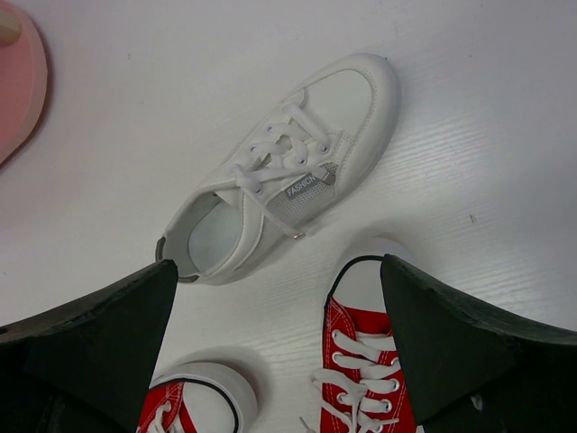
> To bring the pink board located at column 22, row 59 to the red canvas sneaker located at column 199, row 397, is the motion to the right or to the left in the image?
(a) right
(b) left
(a) right
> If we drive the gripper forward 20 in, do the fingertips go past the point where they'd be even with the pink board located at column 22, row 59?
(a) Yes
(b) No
(a) Yes
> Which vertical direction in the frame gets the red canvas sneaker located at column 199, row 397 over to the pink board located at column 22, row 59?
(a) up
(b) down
(a) up
